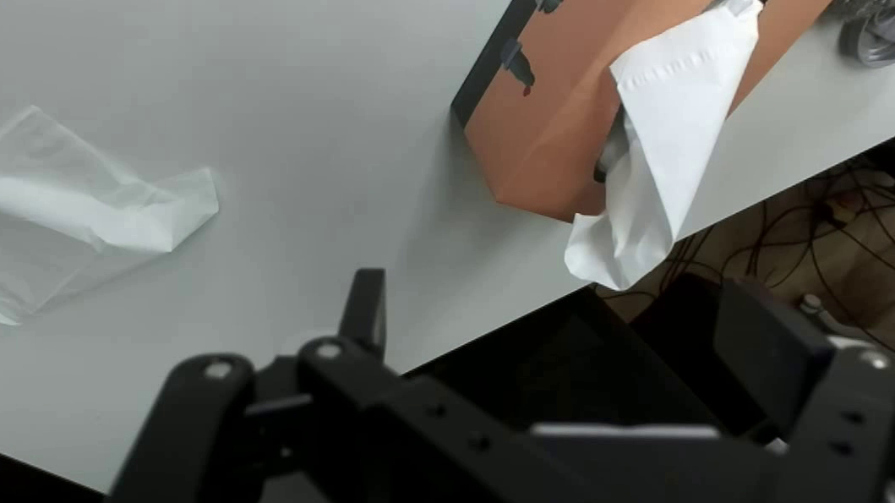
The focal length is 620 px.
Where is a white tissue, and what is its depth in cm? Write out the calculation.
Position in the image: (679, 95)
Endpoints: (592, 282), (698, 16)
Span in the image = √((698 − 592)² + (282 − 16)²) = 286 px
True span ≈ 14.9 cm
Distance from the camera = focal length × true span ÷ span in the image = 620 × 14.9 ÷ 286 = 32.3 cm
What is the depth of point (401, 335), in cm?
67.6
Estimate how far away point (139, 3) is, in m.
0.39
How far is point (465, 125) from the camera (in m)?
0.46
